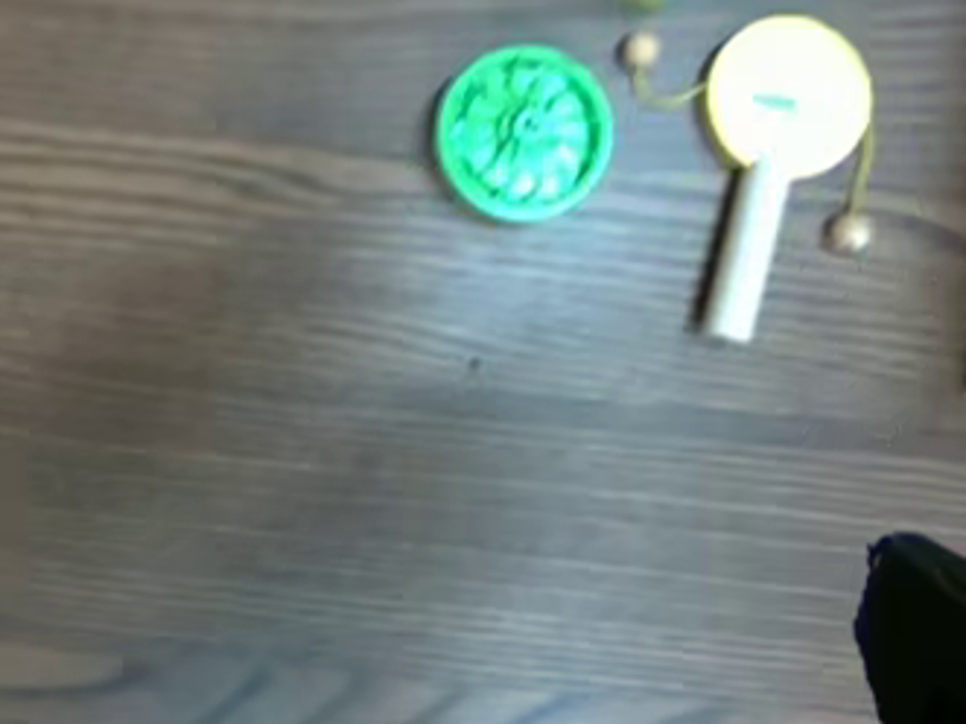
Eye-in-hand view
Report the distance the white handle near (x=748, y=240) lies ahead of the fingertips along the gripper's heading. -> Roughly 7.4 in.
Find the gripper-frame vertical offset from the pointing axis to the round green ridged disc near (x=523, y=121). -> For the arm to point straight at the round green ridged disc near (x=523, y=121), its up/down shift in the end effector's frame is 0.8 in down.
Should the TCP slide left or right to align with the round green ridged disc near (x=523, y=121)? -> Right for the round green ridged disc near (x=523, y=121).
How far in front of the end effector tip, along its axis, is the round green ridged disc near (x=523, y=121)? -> The round green ridged disc near (x=523, y=121) is 7.6 in ahead.
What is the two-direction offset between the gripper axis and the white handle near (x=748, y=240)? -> To center the white handle near (x=748, y=240) on the tool axis, the gripper moves 4.1 in to the right and 2.2 in down.
